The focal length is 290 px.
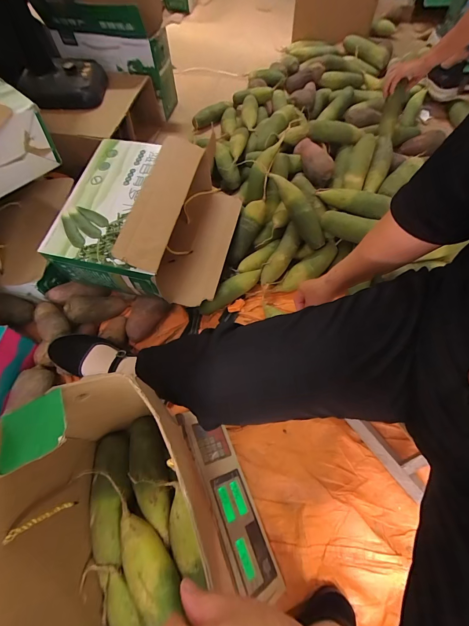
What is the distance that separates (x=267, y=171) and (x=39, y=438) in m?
0.80

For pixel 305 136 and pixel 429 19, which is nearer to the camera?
pixel 305 136

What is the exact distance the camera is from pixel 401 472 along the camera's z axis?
0.57 m

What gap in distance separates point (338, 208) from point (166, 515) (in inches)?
28.97

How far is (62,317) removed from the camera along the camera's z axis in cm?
67.4

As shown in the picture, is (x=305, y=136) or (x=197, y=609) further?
(x=305, y=136)

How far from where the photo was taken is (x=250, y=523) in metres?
0.54

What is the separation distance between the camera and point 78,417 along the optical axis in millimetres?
403

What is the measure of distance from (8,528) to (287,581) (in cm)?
45.7

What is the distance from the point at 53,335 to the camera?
2.119 ft

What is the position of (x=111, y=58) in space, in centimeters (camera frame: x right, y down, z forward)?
(-43.6, -89.7, 104.0)

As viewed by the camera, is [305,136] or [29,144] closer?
[29,144]

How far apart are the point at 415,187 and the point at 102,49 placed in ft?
4.02

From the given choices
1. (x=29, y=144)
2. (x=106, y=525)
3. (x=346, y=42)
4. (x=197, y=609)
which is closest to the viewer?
(x=197, y=609)

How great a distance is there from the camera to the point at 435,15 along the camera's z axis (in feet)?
4.40

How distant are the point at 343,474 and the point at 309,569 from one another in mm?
168

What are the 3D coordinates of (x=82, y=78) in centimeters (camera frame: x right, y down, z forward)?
(-47.4, -73.0, 91.7)

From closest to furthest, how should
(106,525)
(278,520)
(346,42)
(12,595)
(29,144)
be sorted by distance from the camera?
(12,595) → (106,525) → (278,520) → (29,144) → (346,42)

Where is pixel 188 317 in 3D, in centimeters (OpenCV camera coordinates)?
(-12.2, 1.1, 77.2)

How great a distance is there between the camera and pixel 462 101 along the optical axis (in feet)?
3.67

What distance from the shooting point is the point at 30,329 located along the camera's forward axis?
0.74 metres

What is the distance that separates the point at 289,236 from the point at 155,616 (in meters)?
0.74

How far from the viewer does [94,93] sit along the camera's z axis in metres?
0.97
